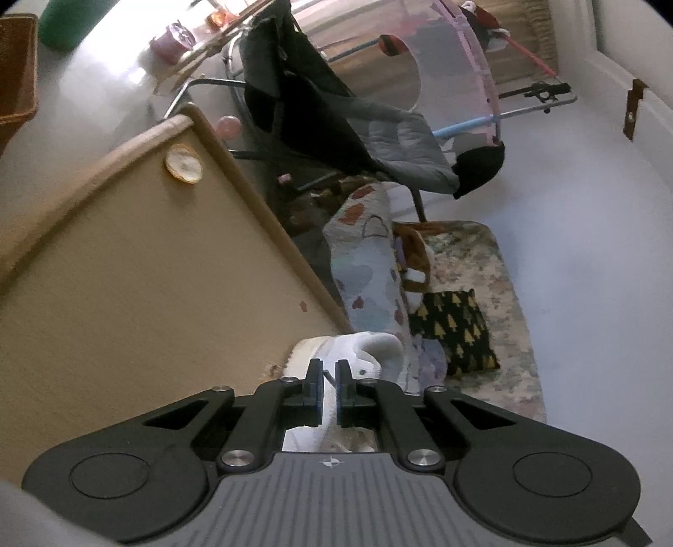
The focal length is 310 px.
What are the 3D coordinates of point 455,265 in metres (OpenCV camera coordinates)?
(0.609, -0.129, 1.458)

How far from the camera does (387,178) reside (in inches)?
33.93

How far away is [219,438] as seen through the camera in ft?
0.241

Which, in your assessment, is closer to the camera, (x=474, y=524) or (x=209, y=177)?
(x=474, y=524)

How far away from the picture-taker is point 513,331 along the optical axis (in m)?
1.270

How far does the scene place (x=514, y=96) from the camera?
3.896 feet

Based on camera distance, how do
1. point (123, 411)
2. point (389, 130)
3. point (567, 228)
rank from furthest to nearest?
point (567, 228) → point (389, 130) → point (123, 411)

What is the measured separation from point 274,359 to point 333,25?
1435 millimetres

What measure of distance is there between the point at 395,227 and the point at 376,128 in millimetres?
451

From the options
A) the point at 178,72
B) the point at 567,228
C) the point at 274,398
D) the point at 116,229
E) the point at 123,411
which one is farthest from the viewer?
the point at 567,228

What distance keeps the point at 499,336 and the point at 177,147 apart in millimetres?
1420

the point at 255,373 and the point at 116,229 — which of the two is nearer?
the point at 116,229

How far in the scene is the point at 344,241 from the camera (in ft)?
3.766

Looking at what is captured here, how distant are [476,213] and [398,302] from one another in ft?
3.311

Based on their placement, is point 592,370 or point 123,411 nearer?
point 123,411

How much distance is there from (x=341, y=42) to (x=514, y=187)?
4.204 feet

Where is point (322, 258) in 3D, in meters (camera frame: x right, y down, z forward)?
(-0.034, -0.140, 1.303)

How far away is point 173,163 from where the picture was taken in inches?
7.08

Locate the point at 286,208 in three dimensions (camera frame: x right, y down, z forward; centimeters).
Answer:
(-18.6, -35.3, 129.6)

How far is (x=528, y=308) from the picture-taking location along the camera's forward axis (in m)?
1.325

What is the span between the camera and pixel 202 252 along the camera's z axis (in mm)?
193

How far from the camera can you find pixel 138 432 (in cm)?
6.2

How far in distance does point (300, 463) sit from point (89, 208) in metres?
0.148
